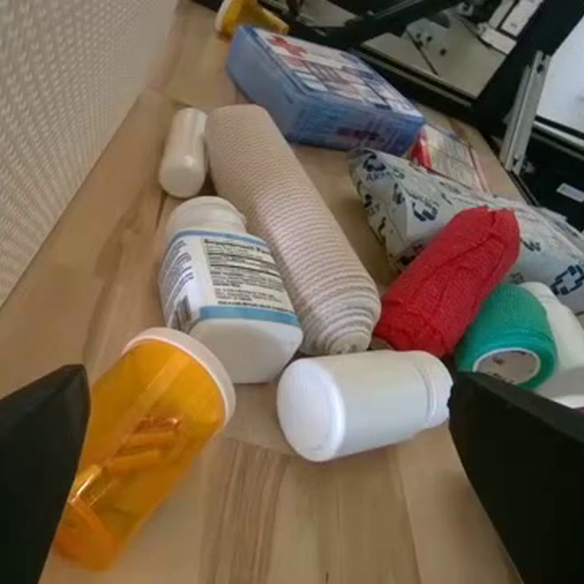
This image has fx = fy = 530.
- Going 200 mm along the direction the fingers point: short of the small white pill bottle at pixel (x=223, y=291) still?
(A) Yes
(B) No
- B
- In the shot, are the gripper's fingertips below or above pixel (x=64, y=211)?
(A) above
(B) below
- B
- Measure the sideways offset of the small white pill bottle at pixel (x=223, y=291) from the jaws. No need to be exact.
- Left 10 mm
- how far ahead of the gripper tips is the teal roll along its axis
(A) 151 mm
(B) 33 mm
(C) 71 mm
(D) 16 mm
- A
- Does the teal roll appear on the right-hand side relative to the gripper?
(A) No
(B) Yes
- B
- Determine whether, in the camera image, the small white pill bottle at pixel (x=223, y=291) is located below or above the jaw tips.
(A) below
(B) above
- B
